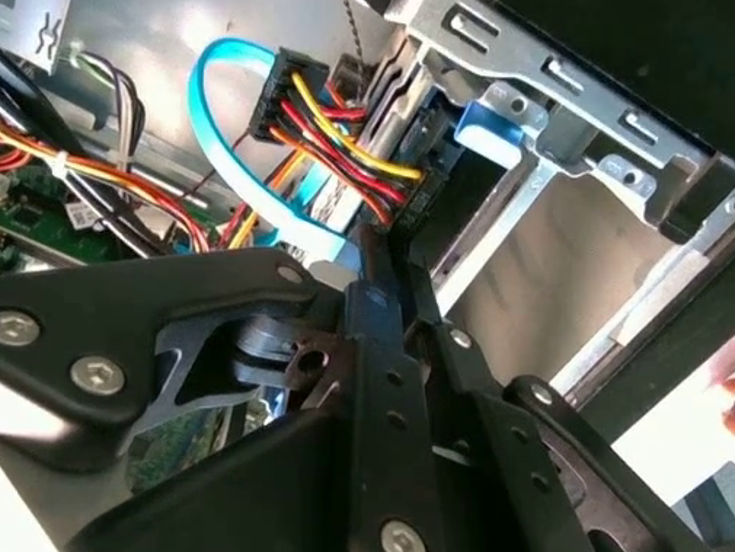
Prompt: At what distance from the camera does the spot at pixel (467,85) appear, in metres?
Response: ~0.144 m.

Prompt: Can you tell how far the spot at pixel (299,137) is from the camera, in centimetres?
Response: ~15.2 cm.

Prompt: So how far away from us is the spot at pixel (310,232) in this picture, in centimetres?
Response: ~15.8 cm.

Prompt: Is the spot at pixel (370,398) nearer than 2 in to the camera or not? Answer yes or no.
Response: No.

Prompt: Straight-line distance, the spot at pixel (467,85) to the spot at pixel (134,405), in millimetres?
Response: ~111 mm.

